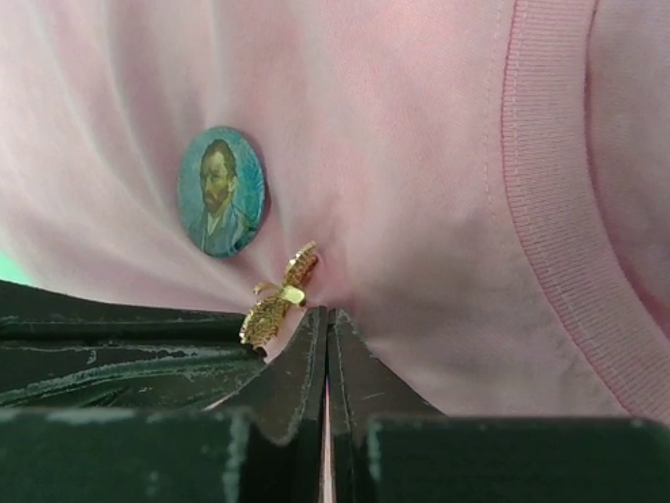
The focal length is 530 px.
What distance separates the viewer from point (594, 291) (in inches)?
4.39

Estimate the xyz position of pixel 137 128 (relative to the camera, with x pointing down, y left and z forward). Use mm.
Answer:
(-49, 79, 213)

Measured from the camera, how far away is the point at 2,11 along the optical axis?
281 mm

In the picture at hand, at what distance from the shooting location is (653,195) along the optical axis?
0.336 ft

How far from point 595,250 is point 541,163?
2.2cm

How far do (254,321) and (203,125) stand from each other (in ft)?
0.27

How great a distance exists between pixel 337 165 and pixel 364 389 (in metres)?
0.08

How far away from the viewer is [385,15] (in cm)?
13.8

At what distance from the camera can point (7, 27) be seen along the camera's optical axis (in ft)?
0.92

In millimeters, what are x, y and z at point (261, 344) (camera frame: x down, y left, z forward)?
(25, 20, 145)

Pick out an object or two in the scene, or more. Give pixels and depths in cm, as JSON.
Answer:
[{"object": "round portrait badge", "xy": [222, 191], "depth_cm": 18.0}, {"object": "collar", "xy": [544, 205], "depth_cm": 11.7}, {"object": "gold rhinestone brooch", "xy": [281, 295], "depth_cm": 15.0}]

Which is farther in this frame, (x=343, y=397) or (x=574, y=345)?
(x=574, y=345)

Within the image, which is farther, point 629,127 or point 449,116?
point 449,116

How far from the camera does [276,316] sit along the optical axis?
0.15m

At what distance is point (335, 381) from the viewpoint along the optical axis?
9.5 centimetres

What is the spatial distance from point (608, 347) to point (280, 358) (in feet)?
0.22

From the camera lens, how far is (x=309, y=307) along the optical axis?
147 millimetres

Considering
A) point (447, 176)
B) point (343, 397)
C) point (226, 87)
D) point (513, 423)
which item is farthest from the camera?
point (226, 87)
